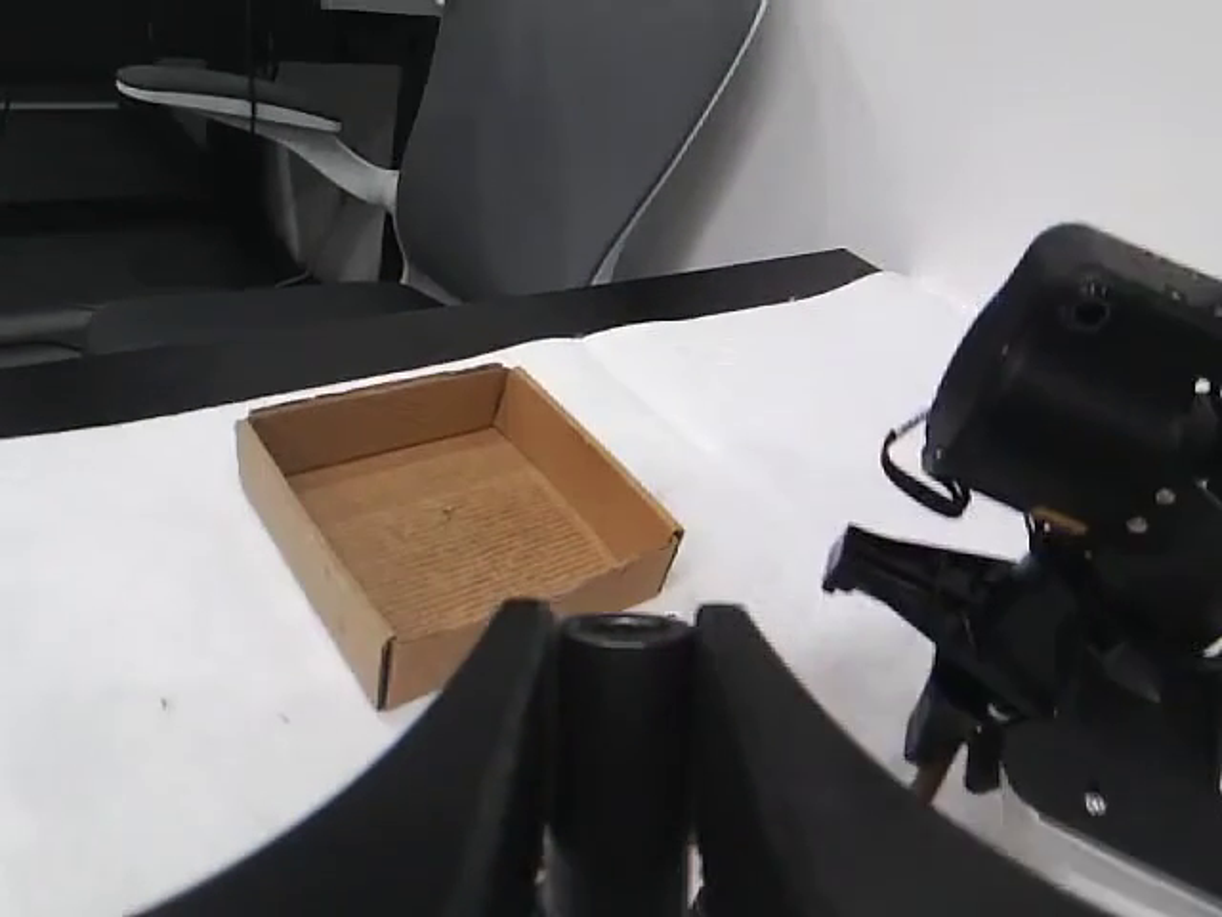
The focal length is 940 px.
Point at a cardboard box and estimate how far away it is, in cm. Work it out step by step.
Position in the image: (426, 501)
Edge pixels: (295, 571), (598, 443)
Apparent size = sqrt((598 - 295)^2 + (571 - 443)^2) = 329 px
Real size ≈ 15.3 cm
Depth = focal length * real size / apparent size = 940 * 15.3 / 329 = 43.7 cm
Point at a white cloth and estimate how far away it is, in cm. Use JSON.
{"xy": [184, 711], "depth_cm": 34.8}
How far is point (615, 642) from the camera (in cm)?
10.2
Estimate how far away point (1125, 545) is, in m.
0.236
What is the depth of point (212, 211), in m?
2.083
